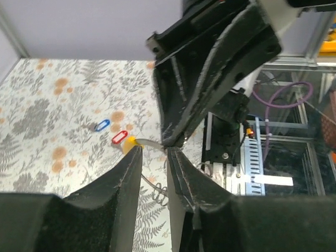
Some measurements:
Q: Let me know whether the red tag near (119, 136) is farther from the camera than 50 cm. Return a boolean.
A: true
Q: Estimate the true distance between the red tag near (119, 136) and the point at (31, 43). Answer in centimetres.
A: about 57.4 cm
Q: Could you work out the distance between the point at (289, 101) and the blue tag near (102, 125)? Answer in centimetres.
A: about 52.9 cm
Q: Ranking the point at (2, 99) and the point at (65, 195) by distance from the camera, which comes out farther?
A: the point at (2, 99)
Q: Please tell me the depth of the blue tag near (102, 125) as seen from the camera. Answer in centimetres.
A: about 67.1 cm
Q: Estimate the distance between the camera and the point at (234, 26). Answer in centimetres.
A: about 17.8 cm
